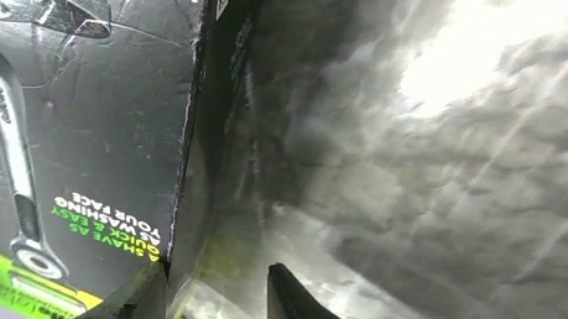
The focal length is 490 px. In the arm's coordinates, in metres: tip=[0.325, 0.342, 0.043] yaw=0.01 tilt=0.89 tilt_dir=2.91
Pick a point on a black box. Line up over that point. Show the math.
Black box: pixel (43, 67)
Where the gripper would land: (290, 229)
Offset right in the picture ≈ -0.025 m
Offset up in the picture ≈ 0.065 m
Picture right, in the arm's axes = (cos(yaw), sin(yaw)) = (cos(0.01), sin(0.01)) = (1.000, 0.010)
Picture up, in the arm's axes = (-sin(yaw), cos(yaw)) = (-0.010, 1.000)
Move = offset right · picture right + offset up · picture up = -0.025 · (1.000, 0.010) + 0.065 · (-0.010, 1.000) = (-0.026, 0.065) m
New position = tip + move = (0.325, 0.342) + (-0.026, 0.065) = (0.299, 0.407) m
Length of the move = √((-0.026)² + 0.065²) = 0.070 m
Lined up already (within 0.02 m)? 0.070 ≥ 0.02, so no
